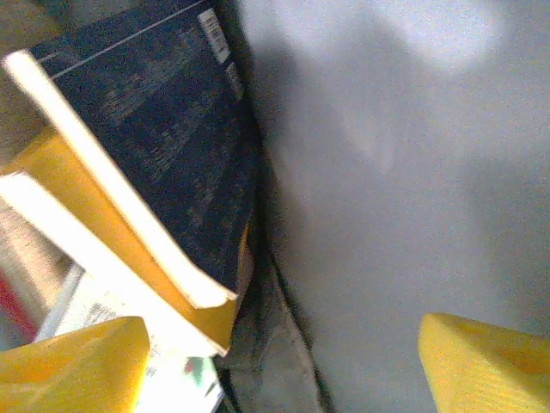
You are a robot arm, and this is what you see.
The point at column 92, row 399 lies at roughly 68 millimetres from the camera.
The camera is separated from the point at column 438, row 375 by 85 millimetres.
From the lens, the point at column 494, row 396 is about 63 millimetres away.
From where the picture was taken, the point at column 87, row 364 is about 67 millimetres away.
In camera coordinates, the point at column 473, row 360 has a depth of 69 millimetres.
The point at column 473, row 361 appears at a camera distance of 70 millimetres.
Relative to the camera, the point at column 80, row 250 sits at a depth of 124 millimetres.
